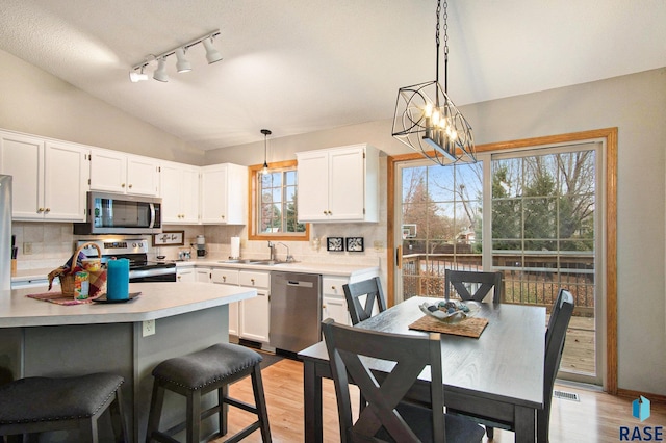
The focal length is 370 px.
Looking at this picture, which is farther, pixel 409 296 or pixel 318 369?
pixel 409 296

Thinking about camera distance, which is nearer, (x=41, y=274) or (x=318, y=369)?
(x=318, y=369)

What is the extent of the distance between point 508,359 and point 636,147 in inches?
93.0

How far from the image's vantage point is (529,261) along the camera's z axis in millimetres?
3256

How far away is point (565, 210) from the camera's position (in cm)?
313

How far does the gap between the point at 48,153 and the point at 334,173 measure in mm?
2721

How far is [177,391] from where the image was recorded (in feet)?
5.61

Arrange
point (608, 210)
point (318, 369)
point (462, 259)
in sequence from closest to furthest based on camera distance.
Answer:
point (318, 369), point (608, 210), point (462, 259)

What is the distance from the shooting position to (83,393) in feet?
4.91

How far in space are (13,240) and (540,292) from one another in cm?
483

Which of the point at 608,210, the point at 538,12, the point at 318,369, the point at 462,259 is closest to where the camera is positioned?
the point at 318,369

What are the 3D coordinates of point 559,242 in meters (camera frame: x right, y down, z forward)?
(1.93, 0.18, 3.14)

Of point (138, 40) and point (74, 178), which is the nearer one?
point (138, 40)

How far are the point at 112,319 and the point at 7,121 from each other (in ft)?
10.0

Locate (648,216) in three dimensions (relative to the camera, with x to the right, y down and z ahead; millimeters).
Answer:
(2359, -35, 2758)

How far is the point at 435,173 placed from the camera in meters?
3.71

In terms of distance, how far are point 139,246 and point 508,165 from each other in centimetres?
414

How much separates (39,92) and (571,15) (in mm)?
4640

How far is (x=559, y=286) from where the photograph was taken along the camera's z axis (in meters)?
3.15

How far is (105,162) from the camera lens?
154 inches

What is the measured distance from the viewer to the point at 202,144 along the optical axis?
17.1ft

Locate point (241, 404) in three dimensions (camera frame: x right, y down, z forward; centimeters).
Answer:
(-52, 105, 212)

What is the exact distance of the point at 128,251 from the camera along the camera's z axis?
14.1 ft
